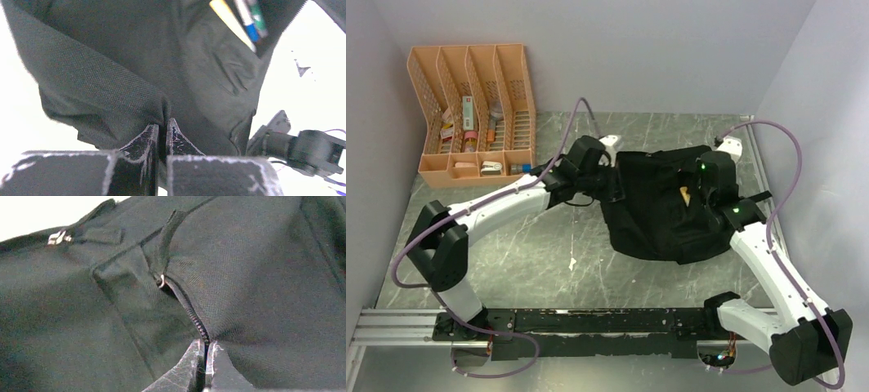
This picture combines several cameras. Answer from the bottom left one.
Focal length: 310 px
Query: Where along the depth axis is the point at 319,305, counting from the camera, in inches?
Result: 10.3 inches
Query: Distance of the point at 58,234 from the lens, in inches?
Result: 13.3 inches
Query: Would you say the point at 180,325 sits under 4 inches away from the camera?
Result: nope
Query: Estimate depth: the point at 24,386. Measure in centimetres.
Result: 31.9 centimetres
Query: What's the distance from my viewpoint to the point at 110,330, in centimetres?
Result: 30.8 centimetres
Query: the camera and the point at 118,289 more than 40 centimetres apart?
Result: nope
